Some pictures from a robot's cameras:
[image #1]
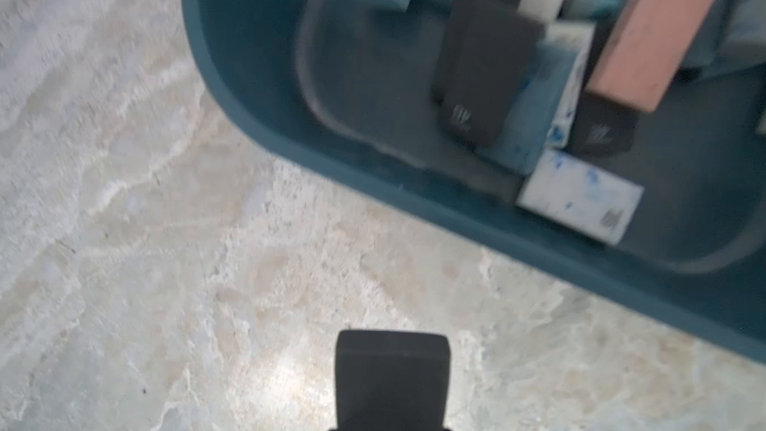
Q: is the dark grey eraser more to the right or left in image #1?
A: right
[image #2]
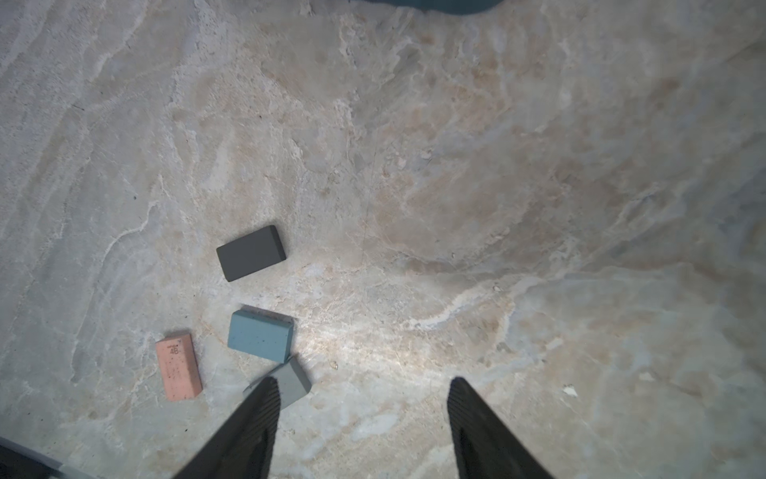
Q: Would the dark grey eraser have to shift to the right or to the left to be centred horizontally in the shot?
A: right
